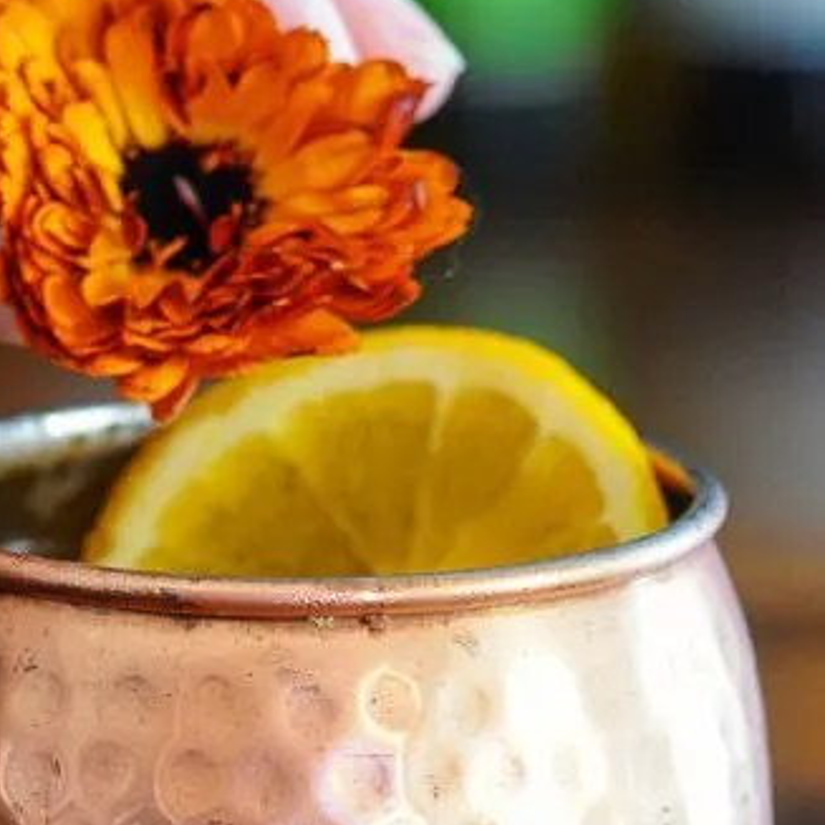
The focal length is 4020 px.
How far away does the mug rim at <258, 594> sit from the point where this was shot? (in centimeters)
35.3 centimetres, roughly.
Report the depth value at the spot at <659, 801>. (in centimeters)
I'd estimate 36.5 centimetres.
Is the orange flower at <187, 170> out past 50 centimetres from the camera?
nope
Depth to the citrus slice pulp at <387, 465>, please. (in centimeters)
The camera is 39.8 centimetres from the citrus slice pulp at <387, 465>.
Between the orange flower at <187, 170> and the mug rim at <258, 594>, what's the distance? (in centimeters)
Best guess: 5.6 centimetres.
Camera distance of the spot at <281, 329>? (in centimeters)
The camera is 37.7 centimetres from the spot at <281, 329>.
